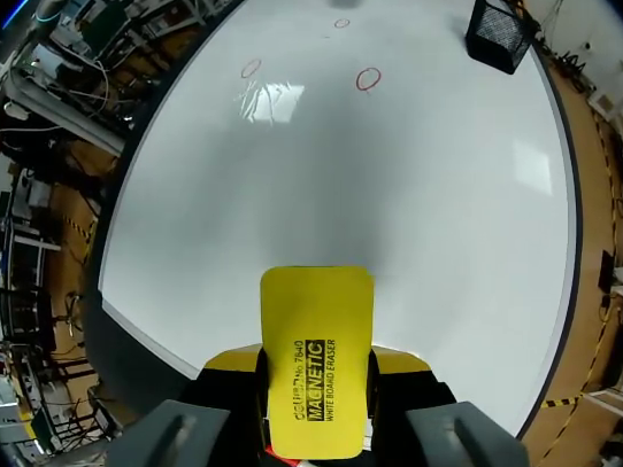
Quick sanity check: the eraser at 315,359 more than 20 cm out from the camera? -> no
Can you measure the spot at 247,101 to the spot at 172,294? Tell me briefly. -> Close to 23 cm.
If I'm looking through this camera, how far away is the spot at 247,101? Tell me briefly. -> Around 25 cm.
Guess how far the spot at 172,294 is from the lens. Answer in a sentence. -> It's roughly 22 cm from the lens.
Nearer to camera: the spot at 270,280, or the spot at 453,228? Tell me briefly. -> Closer: the spot at 270,280
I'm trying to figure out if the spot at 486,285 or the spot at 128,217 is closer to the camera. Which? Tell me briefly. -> the spot at 486,285
